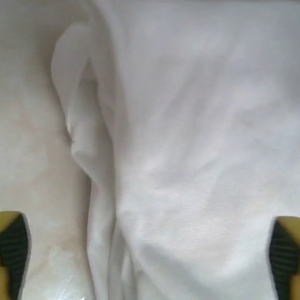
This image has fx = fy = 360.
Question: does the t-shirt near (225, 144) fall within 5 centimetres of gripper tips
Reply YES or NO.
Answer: NO

